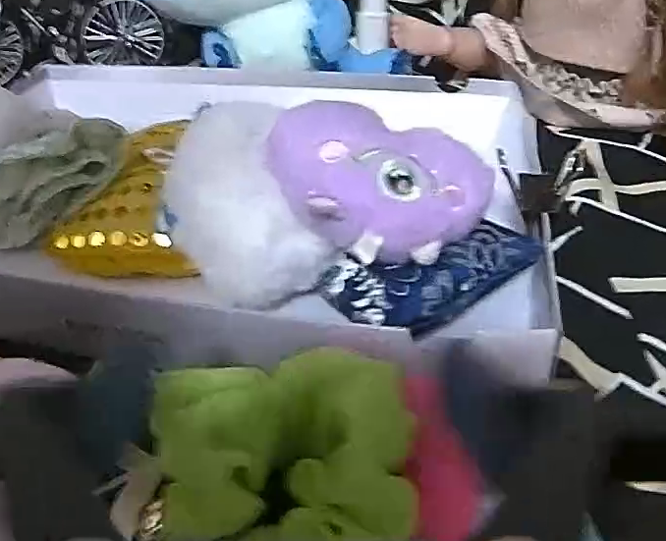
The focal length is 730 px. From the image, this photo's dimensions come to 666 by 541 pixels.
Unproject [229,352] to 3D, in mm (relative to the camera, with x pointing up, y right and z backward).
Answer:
(-28, -34, -241)

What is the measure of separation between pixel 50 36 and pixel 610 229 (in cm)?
41.7

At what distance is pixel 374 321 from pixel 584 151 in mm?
233

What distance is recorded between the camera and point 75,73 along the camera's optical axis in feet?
1.424

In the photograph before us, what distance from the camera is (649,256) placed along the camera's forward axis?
309 mm

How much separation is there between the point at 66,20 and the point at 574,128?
1.219 ft

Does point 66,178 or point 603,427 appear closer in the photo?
point 603,427

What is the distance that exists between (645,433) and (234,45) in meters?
0.396

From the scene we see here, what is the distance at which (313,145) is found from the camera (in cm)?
23.9

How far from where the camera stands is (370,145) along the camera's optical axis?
241mm

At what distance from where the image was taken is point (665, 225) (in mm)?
332

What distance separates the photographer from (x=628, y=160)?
39.3 centimetres

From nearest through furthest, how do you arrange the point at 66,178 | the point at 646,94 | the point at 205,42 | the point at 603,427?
the point at 603,427 → the point at 66,178 → the point at 646,94 → the point at 205,42

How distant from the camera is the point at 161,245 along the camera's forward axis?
27.6 centimetres

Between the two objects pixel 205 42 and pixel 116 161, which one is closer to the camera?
pixel 116 161

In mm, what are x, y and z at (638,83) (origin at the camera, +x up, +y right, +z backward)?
(107, 184, -401)

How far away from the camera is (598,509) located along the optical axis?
6.7cm
